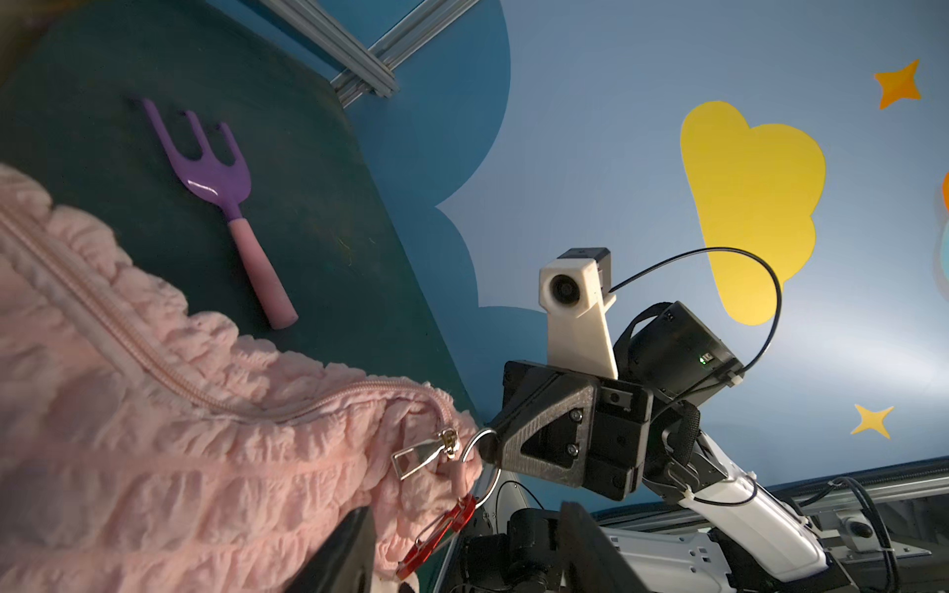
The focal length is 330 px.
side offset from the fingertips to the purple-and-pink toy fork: left by 23 cm
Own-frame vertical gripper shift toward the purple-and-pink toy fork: up
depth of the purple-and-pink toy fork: 30 cm
